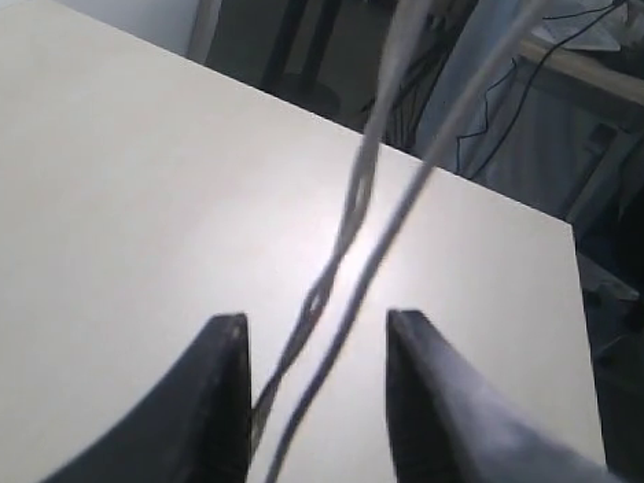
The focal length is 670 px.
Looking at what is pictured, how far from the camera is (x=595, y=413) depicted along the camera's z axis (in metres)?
0.54

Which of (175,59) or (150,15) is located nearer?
(175,59)

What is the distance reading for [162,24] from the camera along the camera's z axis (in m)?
1.21

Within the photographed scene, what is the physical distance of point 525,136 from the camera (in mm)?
1895

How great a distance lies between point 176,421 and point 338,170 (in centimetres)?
64.2

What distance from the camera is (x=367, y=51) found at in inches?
133.16

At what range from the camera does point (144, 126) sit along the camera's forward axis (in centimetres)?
65.6

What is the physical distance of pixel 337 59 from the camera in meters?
3.14

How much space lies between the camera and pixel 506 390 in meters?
0.53

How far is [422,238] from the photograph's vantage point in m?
0.66

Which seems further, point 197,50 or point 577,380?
point 197,50

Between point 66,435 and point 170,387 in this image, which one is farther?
point 66,435

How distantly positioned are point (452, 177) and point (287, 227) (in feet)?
0.91

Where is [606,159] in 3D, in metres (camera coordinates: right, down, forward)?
(0.689, -0.200, 1.651)

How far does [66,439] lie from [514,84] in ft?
4.60

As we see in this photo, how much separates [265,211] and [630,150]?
1.17 metres

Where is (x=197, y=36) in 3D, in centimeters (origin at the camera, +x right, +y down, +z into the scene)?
(-26.0, -42.6, 136.9)

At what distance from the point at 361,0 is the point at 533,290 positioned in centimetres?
331.3

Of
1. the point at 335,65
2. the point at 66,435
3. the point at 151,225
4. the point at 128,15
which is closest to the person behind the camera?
the point at 66,435

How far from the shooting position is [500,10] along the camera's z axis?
80.01 inches

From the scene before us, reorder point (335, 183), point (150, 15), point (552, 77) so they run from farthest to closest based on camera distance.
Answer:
point (552, 77), point (150, 15), point (335, 183)

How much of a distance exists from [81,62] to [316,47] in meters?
1.92

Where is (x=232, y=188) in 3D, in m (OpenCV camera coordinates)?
(-0.082, -0.049, 0.619)
